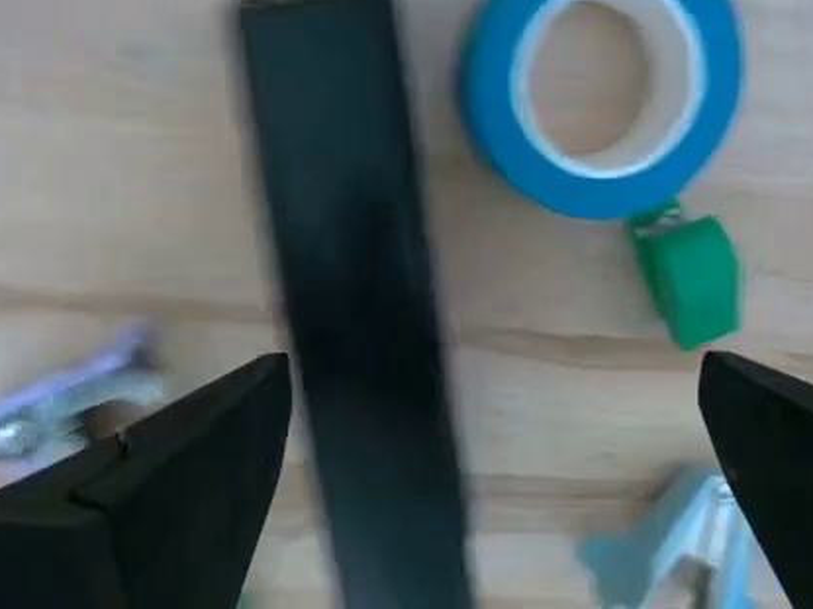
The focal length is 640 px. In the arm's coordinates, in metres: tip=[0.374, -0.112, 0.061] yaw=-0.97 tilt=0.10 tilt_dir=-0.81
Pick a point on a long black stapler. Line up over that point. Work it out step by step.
Long black stapler: pixel (349, 277)
Where the gripper would land: (447, 253)
Error right in the picture ≈ -0.024 m
Error up in the picture ≈ 0.011 m (measured in the arm's xy plane; from this camera angle, the point appears below the landing spot)
Picture right, in the arm's axes = (cos(yaw), sin(yaw)) = (cos(-0.97), sin(-0.97)) = (0.565, -0.825)
Picture up, in the arm's axes = (-sin(yaw), cos(yaw)) = (0.825, 0.565)
Move = error right * picture right + error up * picture up = -0.024 * (0.565, -0.825) + 0.011 * (0.825, 0.565) = (-0.004, 0.026) m
Goal = tip + move = (0.374, -0.112) + (-0.004, 0.026) = (0.370, -0.086) m
Distance to move = sqrt((-0.004)^2 + 0.026^2) = 0.026 m
Lined up to begin with (within 0.02 m)? 0.026 >= 0.02, so no
